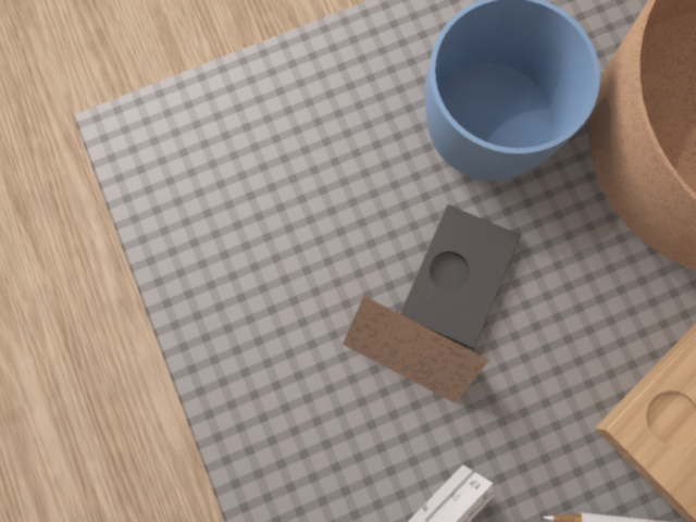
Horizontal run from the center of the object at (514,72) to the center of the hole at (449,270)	11.5 cm
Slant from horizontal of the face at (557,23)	89°
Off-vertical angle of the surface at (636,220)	4°
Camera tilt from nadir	10°
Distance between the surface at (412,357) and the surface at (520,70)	22.0 cm
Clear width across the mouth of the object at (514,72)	9.6 cm
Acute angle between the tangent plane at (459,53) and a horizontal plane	83°
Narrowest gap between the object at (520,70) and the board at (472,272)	2.5 cm
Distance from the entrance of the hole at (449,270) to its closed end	0.6 cm
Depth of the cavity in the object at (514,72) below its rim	7.5 cm
